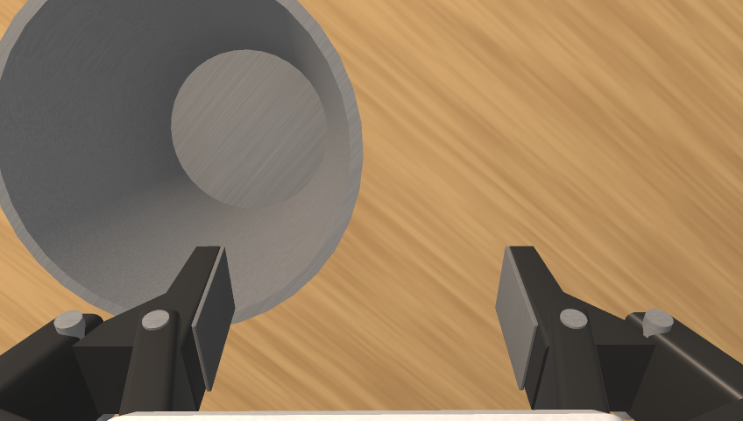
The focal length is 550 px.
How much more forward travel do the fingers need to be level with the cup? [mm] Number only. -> 87
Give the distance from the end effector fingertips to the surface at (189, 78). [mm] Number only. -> 115
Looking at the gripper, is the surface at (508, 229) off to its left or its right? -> right
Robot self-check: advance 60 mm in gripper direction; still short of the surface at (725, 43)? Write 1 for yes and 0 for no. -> 1
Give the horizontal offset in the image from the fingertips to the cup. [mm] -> 69 left
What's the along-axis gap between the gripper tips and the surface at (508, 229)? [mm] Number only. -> 75
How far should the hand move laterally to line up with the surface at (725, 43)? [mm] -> 126 right
